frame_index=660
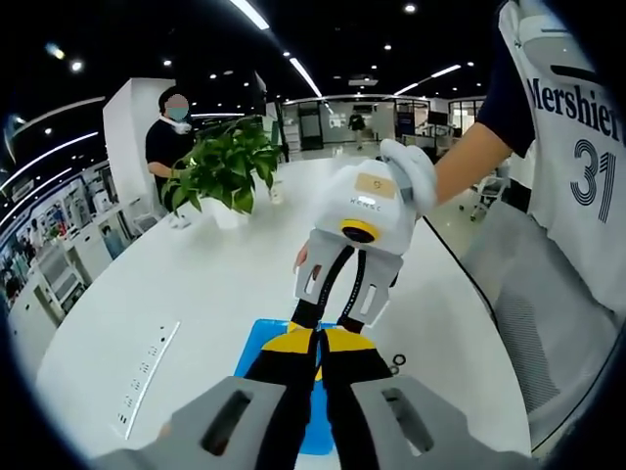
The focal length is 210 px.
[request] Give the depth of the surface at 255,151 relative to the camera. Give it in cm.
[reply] 55.6 cm
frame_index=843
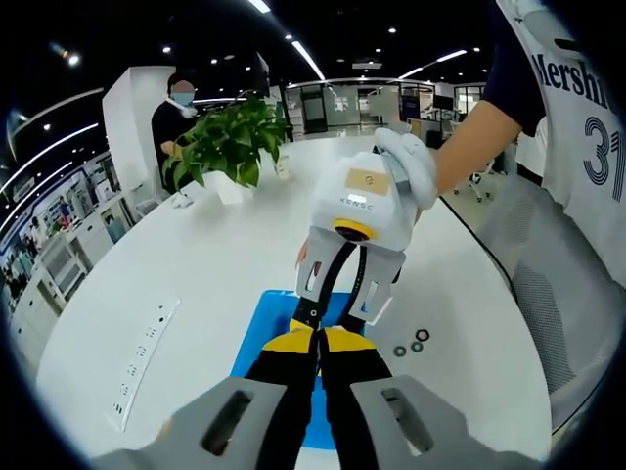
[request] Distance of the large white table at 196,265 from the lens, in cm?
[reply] 38.1 cm
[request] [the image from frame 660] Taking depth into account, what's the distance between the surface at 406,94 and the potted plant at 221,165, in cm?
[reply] 666.8 cm
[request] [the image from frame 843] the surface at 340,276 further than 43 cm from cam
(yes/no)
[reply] no
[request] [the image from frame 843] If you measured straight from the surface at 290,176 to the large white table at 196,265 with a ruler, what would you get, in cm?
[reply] 51.0 cm
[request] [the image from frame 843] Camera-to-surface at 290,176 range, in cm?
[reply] 76.9 cm
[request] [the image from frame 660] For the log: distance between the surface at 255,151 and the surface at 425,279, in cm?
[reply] 55.4 cm
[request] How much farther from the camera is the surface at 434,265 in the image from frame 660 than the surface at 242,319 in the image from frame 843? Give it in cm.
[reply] 11.7 cm
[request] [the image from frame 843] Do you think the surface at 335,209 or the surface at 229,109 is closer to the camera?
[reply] the surface at 335,209
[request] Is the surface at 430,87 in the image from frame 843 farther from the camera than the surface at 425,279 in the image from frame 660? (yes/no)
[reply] yes
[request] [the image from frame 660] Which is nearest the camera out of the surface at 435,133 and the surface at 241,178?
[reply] the surface at 241,178
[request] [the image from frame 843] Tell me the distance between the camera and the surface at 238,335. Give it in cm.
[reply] 24.3 cm
